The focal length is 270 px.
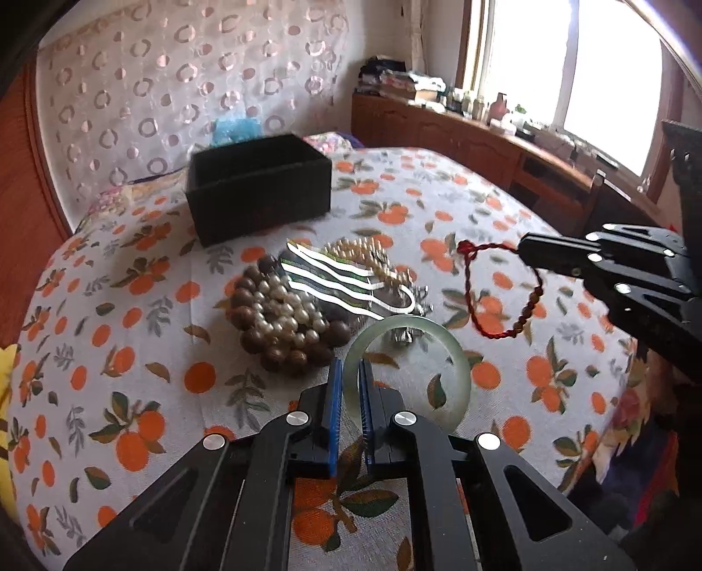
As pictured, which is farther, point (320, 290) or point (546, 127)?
point (546, 127)

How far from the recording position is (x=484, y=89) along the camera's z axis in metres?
1.350

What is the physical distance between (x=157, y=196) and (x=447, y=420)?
412 millimetres

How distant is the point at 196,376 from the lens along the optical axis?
13.6cm

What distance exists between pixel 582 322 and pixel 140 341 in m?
0.369

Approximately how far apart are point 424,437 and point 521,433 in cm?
10.5

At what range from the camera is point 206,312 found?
16.8 centimetres

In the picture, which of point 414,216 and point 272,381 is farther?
point 414,216

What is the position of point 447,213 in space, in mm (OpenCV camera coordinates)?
(109, -96, 279)

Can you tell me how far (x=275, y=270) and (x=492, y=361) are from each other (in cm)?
15.6

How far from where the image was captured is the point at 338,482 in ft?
0.351

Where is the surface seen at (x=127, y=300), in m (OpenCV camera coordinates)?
(-0.184, 0.001, 0.167)

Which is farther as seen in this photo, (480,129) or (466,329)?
(480,129)

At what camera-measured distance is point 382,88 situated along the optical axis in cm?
152.2

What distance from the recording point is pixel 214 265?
19.9 centimetres

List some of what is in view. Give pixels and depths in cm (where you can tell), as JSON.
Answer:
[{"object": "open black box", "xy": [259, 207], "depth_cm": 21.3}, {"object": "silver hair comb", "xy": [334, 281], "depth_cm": 16.8}, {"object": "pale green jade bangle", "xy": [404, 324]}, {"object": "pearl necklace", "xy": [369, 255]}, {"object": "red string bracelet", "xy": [468, 290]}]

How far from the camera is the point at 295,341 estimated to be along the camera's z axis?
142 millimetres

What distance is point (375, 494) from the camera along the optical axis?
104 mm
